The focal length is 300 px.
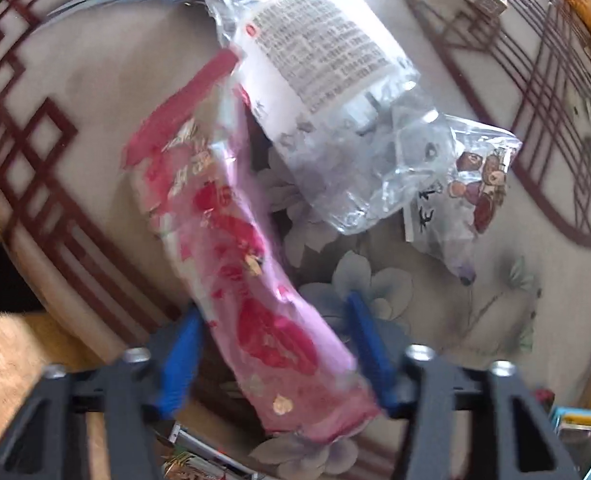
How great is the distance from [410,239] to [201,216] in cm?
10.4

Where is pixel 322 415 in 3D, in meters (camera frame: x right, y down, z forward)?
(0.011, 0.070, 0.104)

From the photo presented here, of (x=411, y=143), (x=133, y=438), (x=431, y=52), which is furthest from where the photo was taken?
(x=431, y=52)

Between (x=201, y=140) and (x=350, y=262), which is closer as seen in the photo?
(x=201, y=140)

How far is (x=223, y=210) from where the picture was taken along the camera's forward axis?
92 mm

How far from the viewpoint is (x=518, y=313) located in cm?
16.0

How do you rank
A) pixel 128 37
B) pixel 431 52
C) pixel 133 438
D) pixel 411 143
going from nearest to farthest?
pixel 133 438 → pixel 411 143 → pixel 128 37 → pixel 431 52

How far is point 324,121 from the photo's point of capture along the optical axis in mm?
87

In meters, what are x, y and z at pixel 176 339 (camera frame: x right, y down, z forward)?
(-0.038, 0.033, 0.087)

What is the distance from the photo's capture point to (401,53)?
0.268 feet

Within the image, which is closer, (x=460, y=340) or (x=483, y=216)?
(x=483, y=216)

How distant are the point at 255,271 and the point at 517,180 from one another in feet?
0.59

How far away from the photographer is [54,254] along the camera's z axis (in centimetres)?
12.2

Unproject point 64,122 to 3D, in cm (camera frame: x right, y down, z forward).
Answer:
(-13.0, -6.4, 12.0)

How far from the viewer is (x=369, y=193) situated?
0.10 meters

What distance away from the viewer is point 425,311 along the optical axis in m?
0.15

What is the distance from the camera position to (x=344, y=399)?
101 millimetres

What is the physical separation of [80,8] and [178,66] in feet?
0.36

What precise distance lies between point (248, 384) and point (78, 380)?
0.07 metres

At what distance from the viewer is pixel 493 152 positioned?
0.10m

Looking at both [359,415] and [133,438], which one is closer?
[133,438]

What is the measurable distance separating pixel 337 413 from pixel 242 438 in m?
0.07
